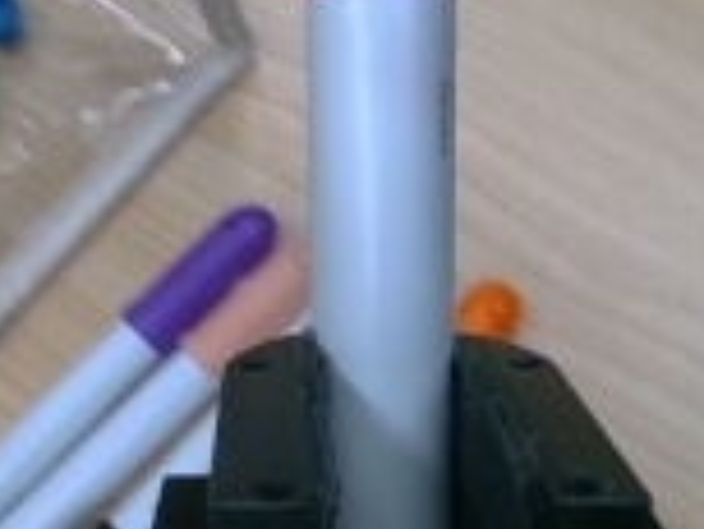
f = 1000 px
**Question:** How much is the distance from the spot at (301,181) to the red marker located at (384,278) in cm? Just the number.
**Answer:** 17.9

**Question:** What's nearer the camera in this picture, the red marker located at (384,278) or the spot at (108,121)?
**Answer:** red marker located at (384,278)

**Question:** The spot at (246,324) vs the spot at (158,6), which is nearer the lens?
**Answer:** spot at (246,324)

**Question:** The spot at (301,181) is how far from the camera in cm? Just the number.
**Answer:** 28.1

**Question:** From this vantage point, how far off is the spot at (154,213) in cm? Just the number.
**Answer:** 27.9

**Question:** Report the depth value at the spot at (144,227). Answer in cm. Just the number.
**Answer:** 27.7

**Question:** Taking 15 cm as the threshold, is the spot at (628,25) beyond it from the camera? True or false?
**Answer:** true

